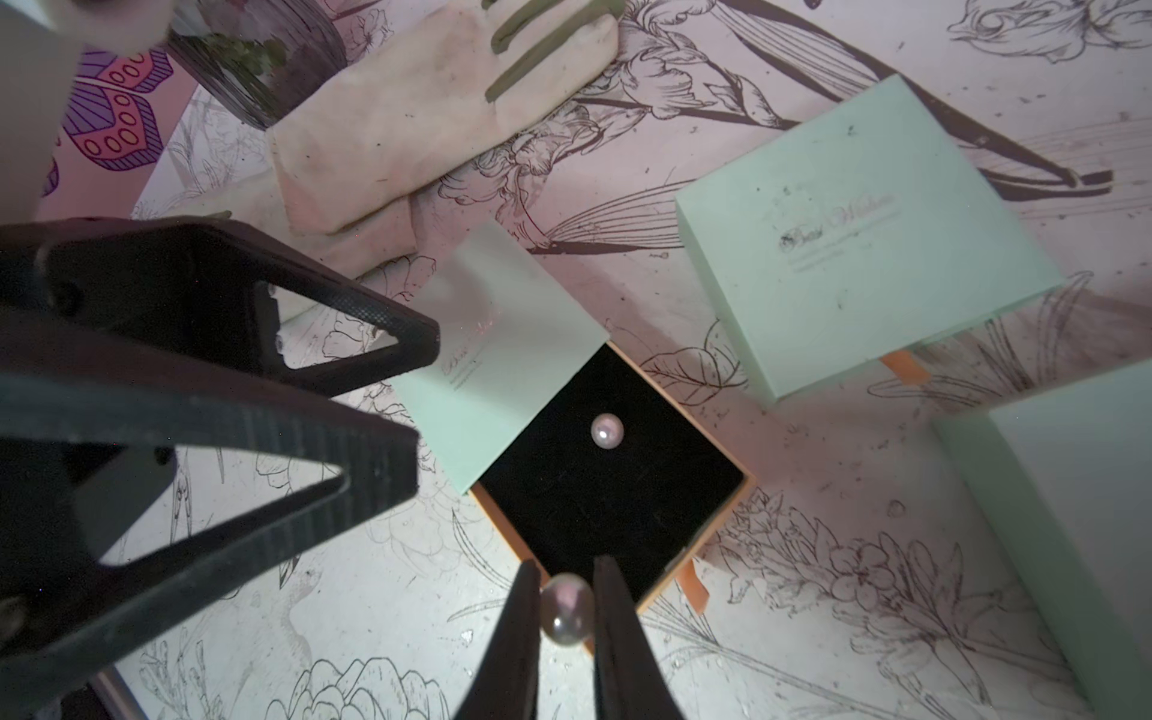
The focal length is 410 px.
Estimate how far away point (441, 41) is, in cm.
27.5
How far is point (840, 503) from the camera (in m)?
0.161
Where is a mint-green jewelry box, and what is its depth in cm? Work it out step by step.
Pixel: (858, 246)
Opposite edges: (798, 127), (914, 346)
Span in pixels = √((914 − 798)² + (346 − 127)²) = 248 px
Physical span ≈ 9.1 cm
Distance from the camera = focal length × physical span ÷ span in pixels = 410 × 9.1 ÷ 248 = 15.0 cm
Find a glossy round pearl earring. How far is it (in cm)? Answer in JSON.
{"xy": [566, 596], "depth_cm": 9.3}
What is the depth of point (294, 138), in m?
0.274
